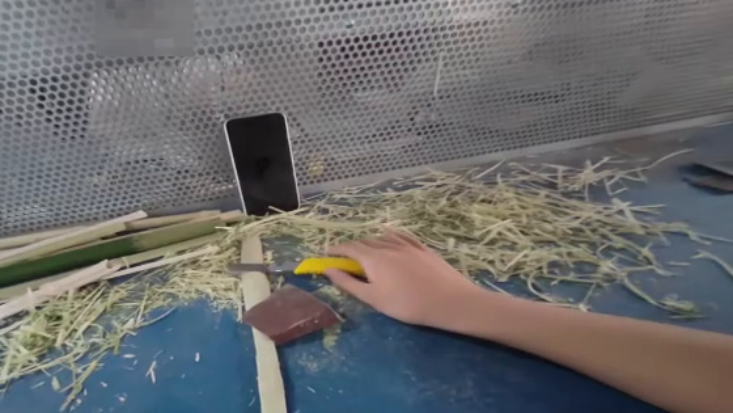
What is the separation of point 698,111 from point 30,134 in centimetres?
112.9

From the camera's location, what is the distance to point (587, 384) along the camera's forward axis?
327mm

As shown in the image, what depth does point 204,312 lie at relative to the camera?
0.361 m

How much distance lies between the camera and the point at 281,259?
1.529 feet

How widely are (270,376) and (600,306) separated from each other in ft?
1.045

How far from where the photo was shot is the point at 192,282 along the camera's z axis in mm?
403

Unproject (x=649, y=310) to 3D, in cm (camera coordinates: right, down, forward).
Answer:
(24.7, 13.1, 43.6)

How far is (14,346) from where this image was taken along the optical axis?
276 millimetres

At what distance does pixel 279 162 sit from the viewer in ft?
1.874

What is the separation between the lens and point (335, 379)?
298 mm

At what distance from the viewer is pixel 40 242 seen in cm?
45.4

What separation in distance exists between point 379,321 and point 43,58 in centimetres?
48.8

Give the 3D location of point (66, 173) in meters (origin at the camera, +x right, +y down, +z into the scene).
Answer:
(-0.376, -0.068, 0.470)

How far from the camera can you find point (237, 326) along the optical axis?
34.7cm

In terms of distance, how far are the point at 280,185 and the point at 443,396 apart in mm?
404

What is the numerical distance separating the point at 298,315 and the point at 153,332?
14.3 cm

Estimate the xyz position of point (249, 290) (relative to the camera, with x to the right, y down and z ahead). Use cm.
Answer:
(-11.5, 10.8, 39.2)
